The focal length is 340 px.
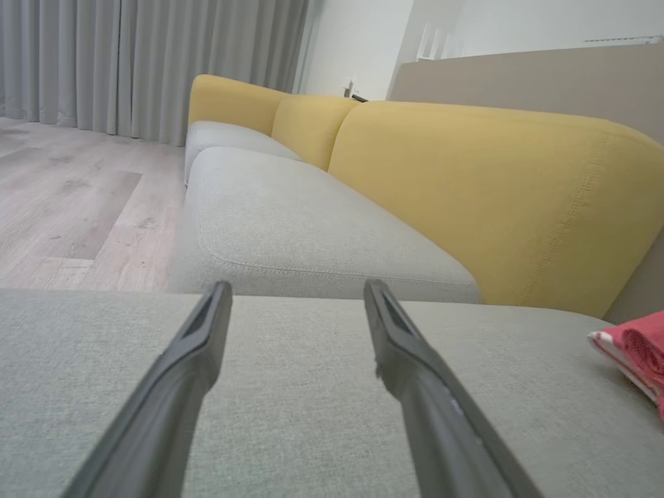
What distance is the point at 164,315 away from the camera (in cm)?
26.5

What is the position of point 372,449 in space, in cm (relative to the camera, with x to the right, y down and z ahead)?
(2.3, 11.3, 18.7)

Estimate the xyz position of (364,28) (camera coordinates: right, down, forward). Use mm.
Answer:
(191, -1311, 2070)

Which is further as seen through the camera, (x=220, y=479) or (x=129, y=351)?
(x=129, y=351)

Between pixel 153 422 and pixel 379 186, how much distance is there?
3.806 ft

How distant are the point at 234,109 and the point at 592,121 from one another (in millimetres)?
2295

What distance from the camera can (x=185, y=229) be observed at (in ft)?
2.052

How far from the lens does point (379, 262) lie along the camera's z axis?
587 mm

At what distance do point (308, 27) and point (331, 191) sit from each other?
2817 millimetres

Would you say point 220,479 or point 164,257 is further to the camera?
point 164,257

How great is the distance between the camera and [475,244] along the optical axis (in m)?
0.785

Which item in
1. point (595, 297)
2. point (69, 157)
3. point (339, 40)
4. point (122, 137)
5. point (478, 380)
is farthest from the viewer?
point (122, 137)

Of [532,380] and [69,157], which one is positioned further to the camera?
[69,157]

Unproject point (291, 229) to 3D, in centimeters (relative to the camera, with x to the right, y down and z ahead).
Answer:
(-7.1, -3.3, 58.4)

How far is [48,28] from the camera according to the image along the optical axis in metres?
2.442

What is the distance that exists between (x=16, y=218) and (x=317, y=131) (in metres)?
1.303

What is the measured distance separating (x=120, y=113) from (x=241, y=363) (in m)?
3.455

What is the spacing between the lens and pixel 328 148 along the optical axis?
1.615 m

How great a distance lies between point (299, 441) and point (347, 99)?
1.691m

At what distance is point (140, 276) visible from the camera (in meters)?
0.945

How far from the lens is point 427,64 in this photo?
1535mm

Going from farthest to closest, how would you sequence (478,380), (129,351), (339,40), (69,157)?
1. (339,40)
2. (69,157)
3. (478,380)
4. (129,351)

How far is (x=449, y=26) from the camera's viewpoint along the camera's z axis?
1736mm
